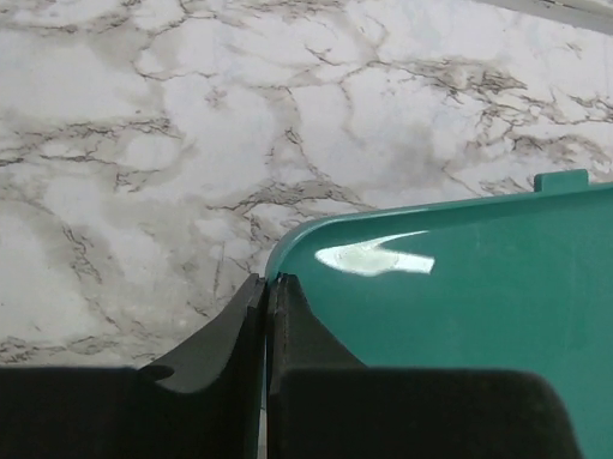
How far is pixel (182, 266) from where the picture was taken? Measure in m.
I'd say 0.302 m.
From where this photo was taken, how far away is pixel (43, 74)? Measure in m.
It's 0.311 m away.
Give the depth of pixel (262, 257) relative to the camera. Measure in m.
Roughly 0.314 m from the viewpoint.
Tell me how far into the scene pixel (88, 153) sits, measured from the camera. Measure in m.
Around 0.306 m.
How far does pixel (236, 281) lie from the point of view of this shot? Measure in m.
I'd estimate 0.307 m.
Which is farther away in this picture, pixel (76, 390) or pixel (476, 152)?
Pixel (476, 152) is deeper.
